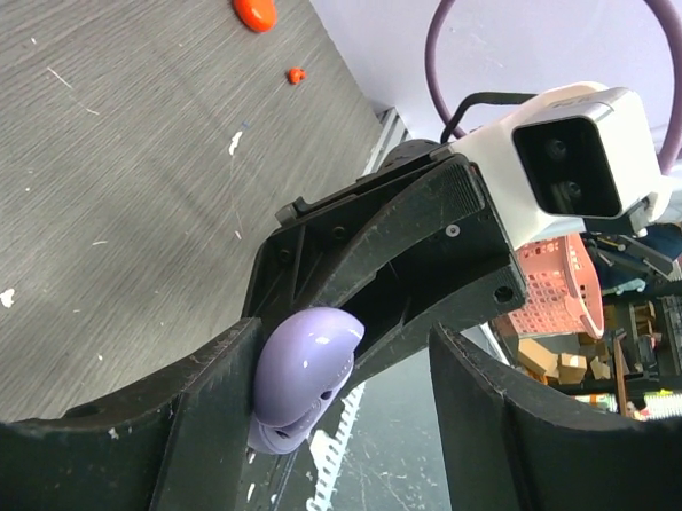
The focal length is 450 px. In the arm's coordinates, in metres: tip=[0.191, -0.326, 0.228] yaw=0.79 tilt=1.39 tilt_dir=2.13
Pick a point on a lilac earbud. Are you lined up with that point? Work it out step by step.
Lilac earbud: pixel (306, 360)
Going straight down, the gripper lands at: (68, 385)
Offset right in the image ≈ -0.019 m (measured parallel to the ground, though from here the point appears right of the landing spot)
Offset up in the image ≈ -0.015 m (measured parallel to the ground, though from here the point appears above the landing spot)
Image right, in the arm's axes = (cos(yaw), sin(yaw)) = (cos(0.79), sin(0.79)) = (0.704, 0.710)
Image up, in the arm's axes = (-sin(yaw), cos(yaw)) = (-0.710, 0.704)
Move = offset right × image right + offset up × image up = -0.019 × (0.704, 0.710) + (-0.015) × (-0.710, 0.704) = (-0.003, -0.024) m
Goal = tip + move = (0.191, -0.326) + (-0.003, -0.024) = (0.188, -0.350) m
Length of the move = √((-0.003)² + (-0.024)²) = 0.024 m
Lined up (within 0.02 m)? 0.024 ≥ 0.02, so no
